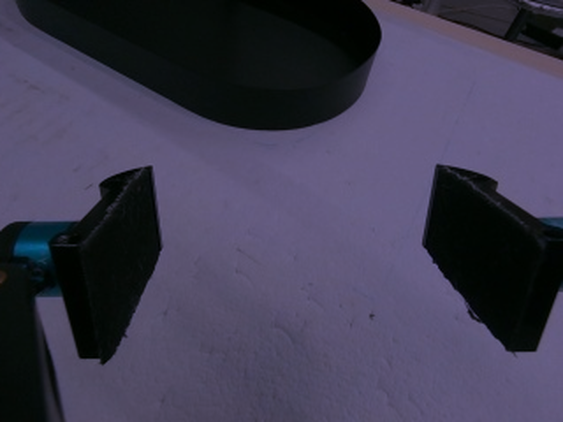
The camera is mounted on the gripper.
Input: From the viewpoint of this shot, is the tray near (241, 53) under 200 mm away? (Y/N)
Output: N
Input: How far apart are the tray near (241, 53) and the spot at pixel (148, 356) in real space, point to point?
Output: 215 mm
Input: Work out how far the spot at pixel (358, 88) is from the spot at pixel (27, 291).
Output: 219 mm
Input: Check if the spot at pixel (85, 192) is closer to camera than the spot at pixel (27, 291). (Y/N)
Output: N
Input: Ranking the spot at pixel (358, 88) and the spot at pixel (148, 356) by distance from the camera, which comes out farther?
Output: the spot at pixel (358, 88)
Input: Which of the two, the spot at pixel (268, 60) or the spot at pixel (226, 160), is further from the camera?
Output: the spot at pixel (268, 60)
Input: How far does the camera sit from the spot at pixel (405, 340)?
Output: 159 mm
